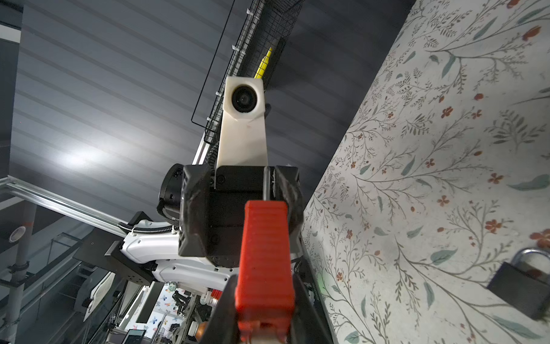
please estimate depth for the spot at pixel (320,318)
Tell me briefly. About 392 millimetres.
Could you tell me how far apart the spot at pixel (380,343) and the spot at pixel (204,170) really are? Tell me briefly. Roughly 313 millimetres.
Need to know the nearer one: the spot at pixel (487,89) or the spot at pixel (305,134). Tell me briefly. Looks like the spot at pixel (487,89).
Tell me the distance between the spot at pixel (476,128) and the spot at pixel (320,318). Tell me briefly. It comes to 375 millimetres.
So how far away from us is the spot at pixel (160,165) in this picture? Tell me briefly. Approximately 645 millimetres.
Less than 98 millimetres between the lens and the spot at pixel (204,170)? No.
